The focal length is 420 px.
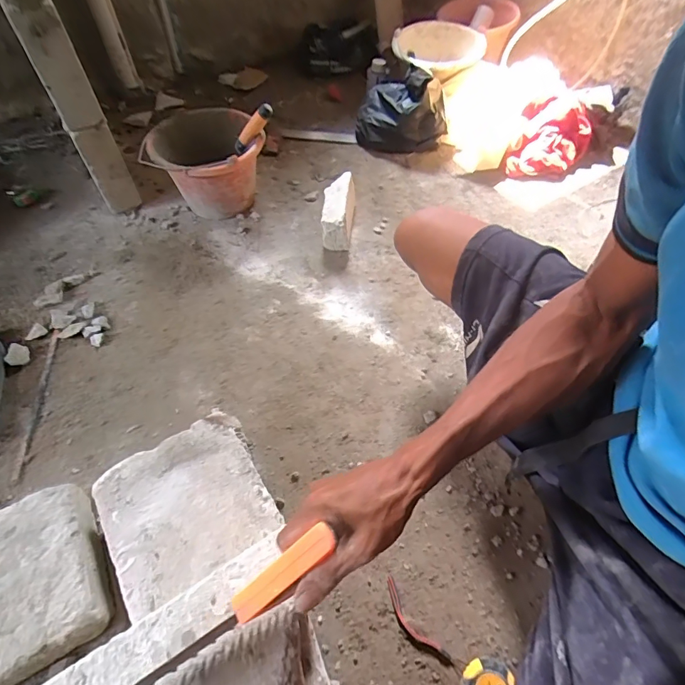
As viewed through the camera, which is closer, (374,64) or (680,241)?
(680,241)

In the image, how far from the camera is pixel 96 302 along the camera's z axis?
87.7 centimetres

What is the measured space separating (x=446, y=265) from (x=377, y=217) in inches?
18.58

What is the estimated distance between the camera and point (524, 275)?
0.52 meters

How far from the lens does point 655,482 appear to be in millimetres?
347

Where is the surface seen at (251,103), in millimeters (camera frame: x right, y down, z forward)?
(-311, -821, 1450)

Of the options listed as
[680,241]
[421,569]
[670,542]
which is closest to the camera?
[680,241]

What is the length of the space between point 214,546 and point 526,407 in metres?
0.41

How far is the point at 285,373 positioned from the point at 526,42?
135.1cm

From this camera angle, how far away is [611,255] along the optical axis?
321 mm

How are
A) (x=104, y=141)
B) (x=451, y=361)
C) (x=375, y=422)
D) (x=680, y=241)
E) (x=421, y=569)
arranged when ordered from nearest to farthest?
(x=680, y=241), (x=421, y=569), (x=375, y=422), (x=451, y=361), (x=104, y=141)

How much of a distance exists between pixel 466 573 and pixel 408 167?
99.0 cm

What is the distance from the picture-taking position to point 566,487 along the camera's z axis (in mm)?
425

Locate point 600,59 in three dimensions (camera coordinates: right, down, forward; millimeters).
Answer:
(789, -865, 1294)

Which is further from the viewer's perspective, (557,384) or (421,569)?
(421,569)

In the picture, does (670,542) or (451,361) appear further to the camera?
(451,361)

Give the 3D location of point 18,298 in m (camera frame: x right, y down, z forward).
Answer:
(-0.697, -0.095, 0.909)

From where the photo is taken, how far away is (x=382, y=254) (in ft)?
3.13

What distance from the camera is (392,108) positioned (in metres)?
1.13

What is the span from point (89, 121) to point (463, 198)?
86.0 cm

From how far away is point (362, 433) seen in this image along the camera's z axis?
2.306 feet

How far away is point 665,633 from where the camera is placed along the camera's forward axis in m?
0.32

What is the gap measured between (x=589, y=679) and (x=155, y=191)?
4.021ft
